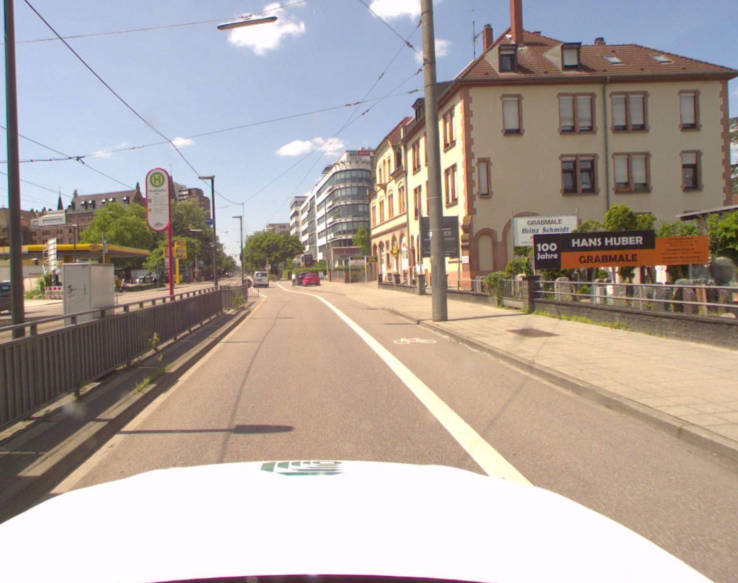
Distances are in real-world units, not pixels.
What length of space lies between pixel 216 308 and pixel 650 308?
10980 mm

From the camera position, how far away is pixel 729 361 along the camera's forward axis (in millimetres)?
7432

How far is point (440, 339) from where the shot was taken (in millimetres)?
11141

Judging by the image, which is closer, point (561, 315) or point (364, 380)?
point (364, 380)

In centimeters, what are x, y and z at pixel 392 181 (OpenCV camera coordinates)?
(174, -973, 4470)

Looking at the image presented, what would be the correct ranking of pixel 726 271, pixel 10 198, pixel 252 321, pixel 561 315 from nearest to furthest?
pixel 10 198 < pixel 561 315 < pixel 252 321 < pixel 726 271

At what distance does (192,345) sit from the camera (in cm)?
943

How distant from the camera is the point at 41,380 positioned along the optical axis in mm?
4488

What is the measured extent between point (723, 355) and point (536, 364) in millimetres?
2509

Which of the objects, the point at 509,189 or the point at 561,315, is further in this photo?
the point at 509,189

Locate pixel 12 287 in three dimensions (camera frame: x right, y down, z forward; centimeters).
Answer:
(-347, -3, 437)

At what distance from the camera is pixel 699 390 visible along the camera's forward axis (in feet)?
20.0

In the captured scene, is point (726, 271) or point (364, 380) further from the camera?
point (726, 271)

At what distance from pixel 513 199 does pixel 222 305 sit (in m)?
18.3

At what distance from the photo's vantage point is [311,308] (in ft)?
67.4

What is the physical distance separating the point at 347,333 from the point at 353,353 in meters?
3.00

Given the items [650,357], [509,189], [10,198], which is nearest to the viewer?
[10,198]

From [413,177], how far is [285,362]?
1243 inches

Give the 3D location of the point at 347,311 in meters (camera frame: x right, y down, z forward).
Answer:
(-0.94, 0.72, 19.25)

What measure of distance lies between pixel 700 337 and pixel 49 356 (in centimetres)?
953

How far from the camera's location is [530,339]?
33.1 feet

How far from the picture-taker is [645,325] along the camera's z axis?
10.3 meters

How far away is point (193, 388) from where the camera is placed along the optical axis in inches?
252
